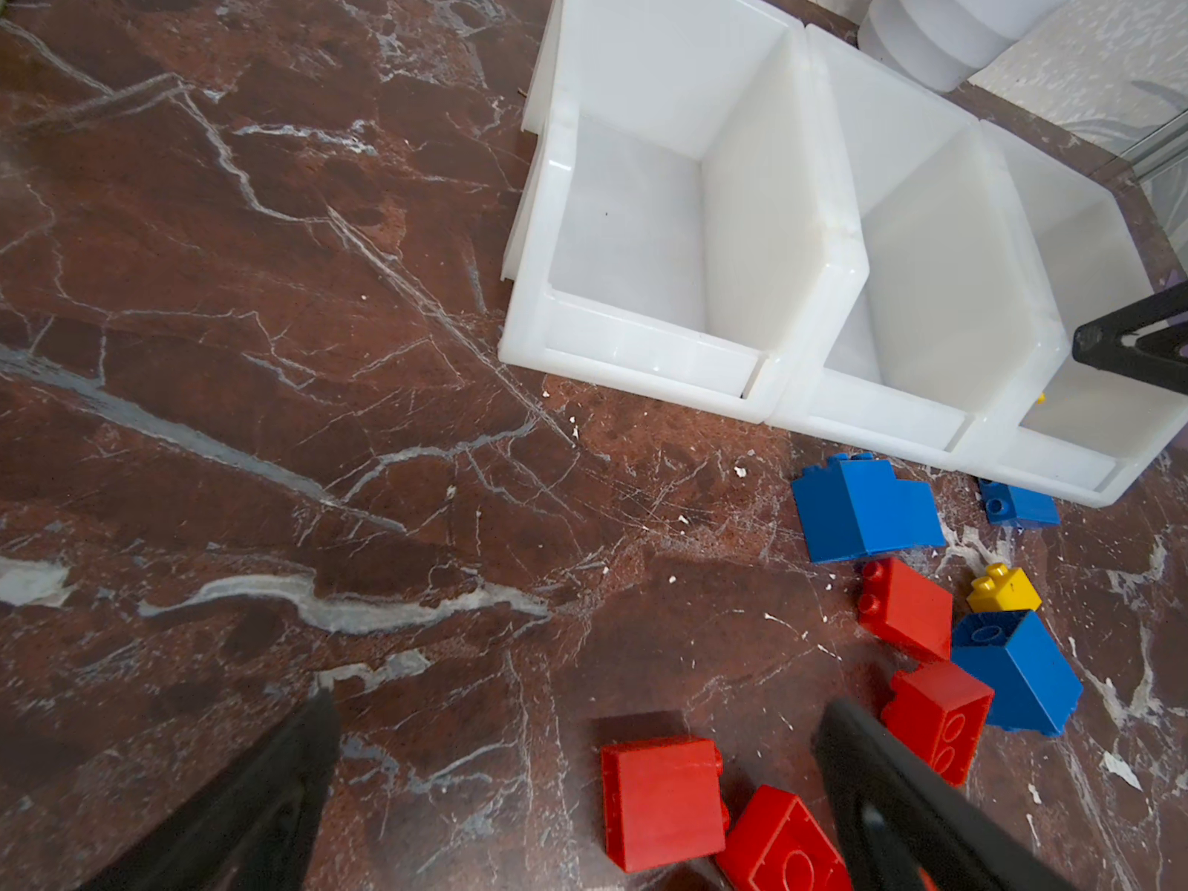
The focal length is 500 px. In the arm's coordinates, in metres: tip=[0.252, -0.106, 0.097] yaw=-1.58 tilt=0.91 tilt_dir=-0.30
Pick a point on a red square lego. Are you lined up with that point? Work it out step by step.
Red square lego: at (664, 811)
Where the gripper would land if lowered straight down: (478, 704)
Error right in the picture ~ 0.062 m
Error up in the picture ~ -0.031 m
Picture right, in the arm's axes = (cos(yaw), sin(yaw)) = (cos(-1.58), sin(-1.58)) = (-0.009, -1.000)
Picture up, in the arm's axes = (-sin(yaw), cos(yaw)) = (1.000, -0.009)
Move = error right * picture right + error up * picture up = 0.062 * (-0.009, -1.000) + (-0.031) * (1.000, -0.009) = (-0.032, -0.062) m
Target = tip + move = (0.252, -0.106) + (-0.032, -0.062) = (0.220, -0.168) m
Distance to move = sqrt((-0.032)**2 + (-0.062)**2) = 0.070 m
Lined up (within 0.02 m)? 0.070 >= 0.02, so no
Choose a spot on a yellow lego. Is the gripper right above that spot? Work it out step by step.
Yellow lego: at (1005, 592)
Where the gripper would land if lowered straight down: (478, 704)
Error right in the picture ~ 0.268 m
Error up in the picture ~ 0.042 m
Picture right, in the arm's axes = (cos(yaw), sin(yaw)) = (cos(-1.58), sin(-1.58)) = (-0.009, -1.000)
Picture up, in the arm's axes = (-sin(yaw), cos(yaw)) = (1.000, -0.009)
Move = error right * picture right + error up * picture up = 0.268 * (-0.009, -1.000) + 0.042 * (1.000, -0.009) = (0.040, -0.268) m
Target = tip + move = (0.252, -0.106) + (0.040, -0.268) = (0.292, -0.374) m
Distance to move = sqrt(0.040**2 + (-0.268)**2) = 0.271 m
Lined up (within 0.02 m)? 0.271 >= 0.02, so no
